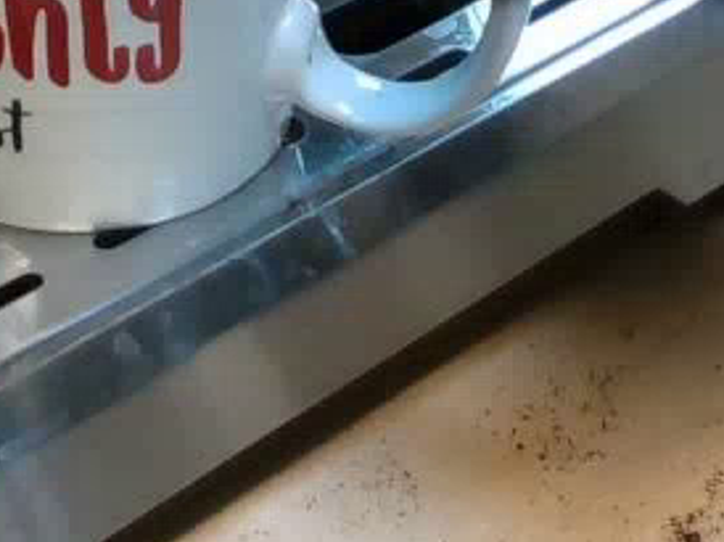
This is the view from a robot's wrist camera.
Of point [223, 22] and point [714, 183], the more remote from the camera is point [714, 183].
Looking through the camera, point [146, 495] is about 11 inches away.
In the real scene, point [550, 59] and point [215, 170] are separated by 3 inches, point to point.
